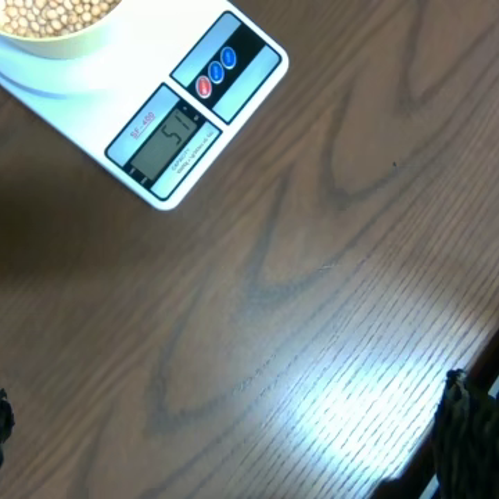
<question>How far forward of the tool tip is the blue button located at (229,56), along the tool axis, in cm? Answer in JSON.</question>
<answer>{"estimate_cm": 28.8}</answer>
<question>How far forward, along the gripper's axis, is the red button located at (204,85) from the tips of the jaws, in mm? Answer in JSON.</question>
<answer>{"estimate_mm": 275}</answer>
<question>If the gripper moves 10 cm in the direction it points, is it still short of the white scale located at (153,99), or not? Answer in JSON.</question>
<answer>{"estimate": true}</answer>
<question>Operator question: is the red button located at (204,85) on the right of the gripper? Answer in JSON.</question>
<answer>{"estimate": false}</answer>
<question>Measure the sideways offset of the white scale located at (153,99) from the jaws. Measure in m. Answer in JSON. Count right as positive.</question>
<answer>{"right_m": -0.051}</answer>
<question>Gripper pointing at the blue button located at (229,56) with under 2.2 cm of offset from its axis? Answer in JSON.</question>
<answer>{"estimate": false}</answer>
